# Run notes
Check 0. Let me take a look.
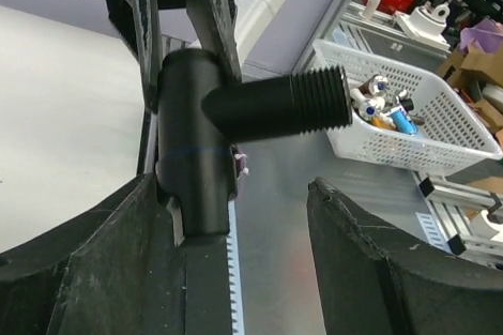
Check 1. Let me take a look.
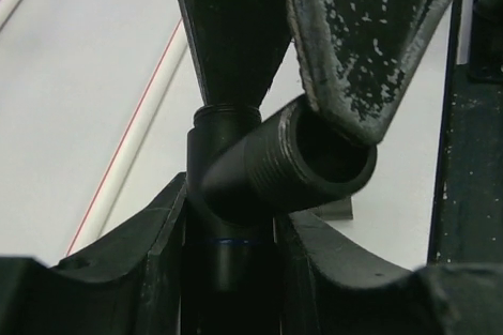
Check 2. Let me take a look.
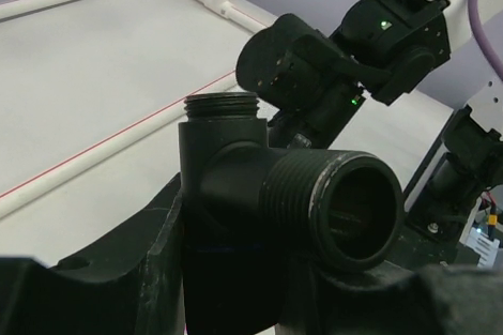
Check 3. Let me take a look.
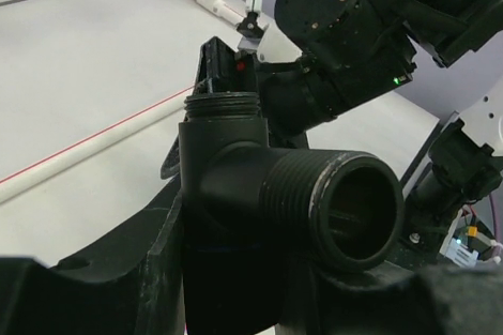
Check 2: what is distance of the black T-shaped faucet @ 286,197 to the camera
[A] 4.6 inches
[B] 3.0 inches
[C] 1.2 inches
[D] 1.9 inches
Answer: B
